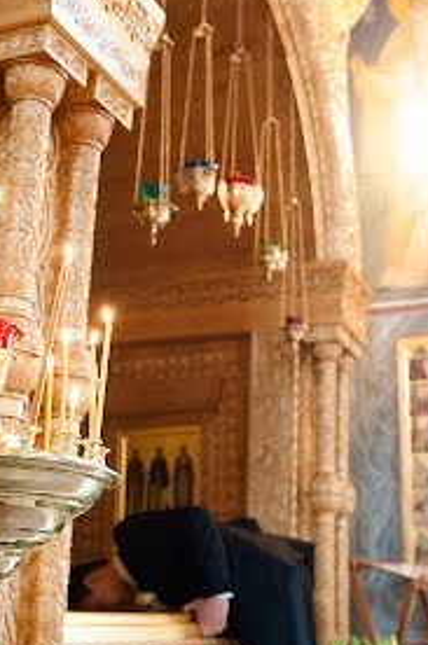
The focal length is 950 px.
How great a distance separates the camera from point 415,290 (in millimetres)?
6832

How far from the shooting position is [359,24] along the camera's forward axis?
7715 millimetres

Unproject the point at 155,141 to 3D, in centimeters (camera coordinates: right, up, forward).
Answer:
(-36, 113, 596)

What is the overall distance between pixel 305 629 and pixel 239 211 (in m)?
1.85

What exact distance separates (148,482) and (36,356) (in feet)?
13.2

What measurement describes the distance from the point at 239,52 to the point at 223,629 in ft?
10.4

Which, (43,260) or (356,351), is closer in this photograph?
(43,260)

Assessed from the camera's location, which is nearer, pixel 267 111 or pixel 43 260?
pixel 43 260

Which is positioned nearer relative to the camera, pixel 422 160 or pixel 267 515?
pixel 267 515

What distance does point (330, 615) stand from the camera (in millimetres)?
5271

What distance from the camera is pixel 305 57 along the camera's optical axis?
569 centimetres

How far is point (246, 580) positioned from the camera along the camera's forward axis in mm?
3991

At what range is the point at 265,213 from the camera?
19.7 ft

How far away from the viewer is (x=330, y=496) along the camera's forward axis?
548 cm

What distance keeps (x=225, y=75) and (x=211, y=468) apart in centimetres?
245

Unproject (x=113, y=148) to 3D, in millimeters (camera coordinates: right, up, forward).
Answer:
(-623, 1086, 5981)

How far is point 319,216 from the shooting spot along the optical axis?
583cm

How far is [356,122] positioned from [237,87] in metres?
2.06

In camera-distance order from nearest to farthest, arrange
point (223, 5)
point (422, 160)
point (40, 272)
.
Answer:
point (40, 272), point (223, 5), point (422, 160)

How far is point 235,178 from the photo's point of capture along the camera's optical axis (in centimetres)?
425

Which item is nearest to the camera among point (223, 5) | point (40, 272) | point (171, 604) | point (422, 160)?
point (40, 272)

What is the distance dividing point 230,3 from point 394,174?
2319mm

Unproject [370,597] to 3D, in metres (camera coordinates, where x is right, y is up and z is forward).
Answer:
(1.05, -1.84, 6.31)
